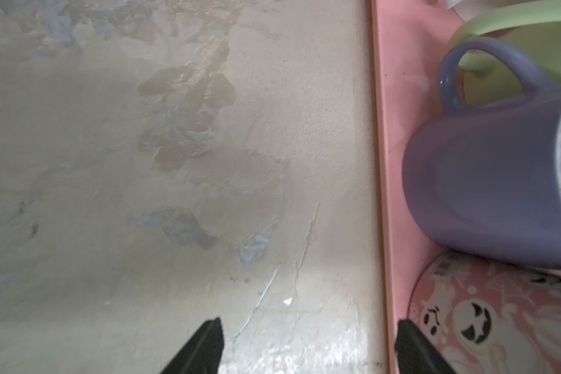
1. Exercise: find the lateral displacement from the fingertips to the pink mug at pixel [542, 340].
Right by 9.2 cm
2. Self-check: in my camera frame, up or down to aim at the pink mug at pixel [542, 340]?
Down
